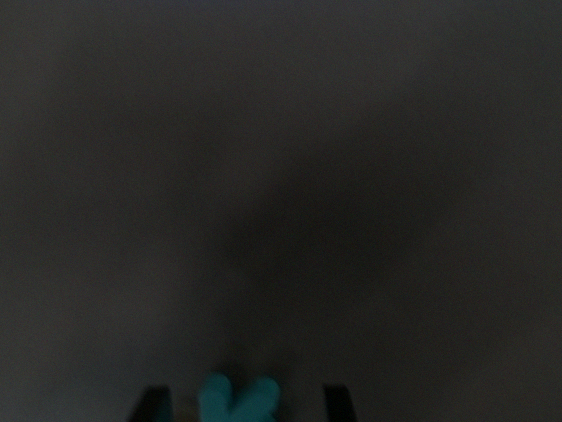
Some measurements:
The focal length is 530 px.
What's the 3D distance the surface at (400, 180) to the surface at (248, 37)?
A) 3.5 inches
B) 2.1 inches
B
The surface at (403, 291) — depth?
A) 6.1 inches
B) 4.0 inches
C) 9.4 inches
A
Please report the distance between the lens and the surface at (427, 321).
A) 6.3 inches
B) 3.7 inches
A
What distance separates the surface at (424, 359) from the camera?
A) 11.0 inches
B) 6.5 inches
B
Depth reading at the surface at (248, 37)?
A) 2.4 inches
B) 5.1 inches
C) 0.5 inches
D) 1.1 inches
B
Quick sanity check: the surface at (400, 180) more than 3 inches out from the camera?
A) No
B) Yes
B
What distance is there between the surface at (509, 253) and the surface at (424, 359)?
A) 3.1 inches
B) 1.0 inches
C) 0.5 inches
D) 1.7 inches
D
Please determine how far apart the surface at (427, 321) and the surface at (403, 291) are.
0.5 inches
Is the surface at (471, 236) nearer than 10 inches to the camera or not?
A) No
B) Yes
B
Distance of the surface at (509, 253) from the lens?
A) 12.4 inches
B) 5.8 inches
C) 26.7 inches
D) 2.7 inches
B
